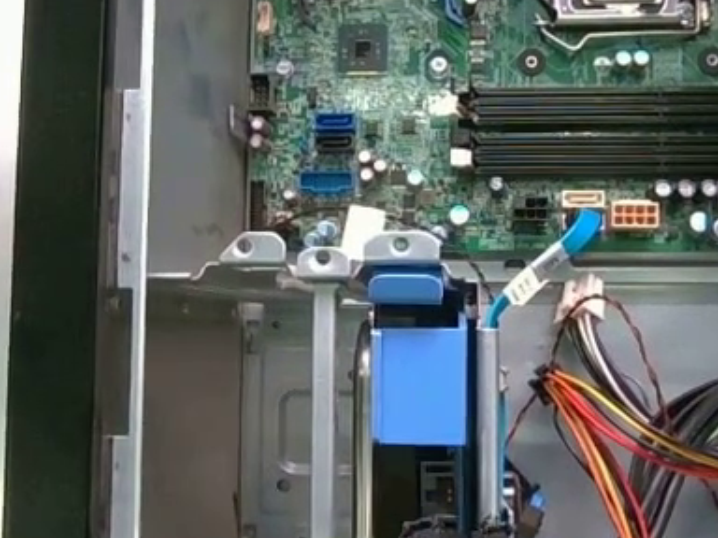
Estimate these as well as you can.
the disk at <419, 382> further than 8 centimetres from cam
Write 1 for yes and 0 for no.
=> 1
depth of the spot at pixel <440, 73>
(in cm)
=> ~31.5 centimetres
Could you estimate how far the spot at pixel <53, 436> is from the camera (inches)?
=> ~6.3 inches
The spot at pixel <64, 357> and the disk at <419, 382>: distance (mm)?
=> ~78 millimetres
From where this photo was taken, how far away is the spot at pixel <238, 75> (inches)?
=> ~12.4 inches
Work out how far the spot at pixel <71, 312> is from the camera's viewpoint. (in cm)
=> ~16.3 centimetres
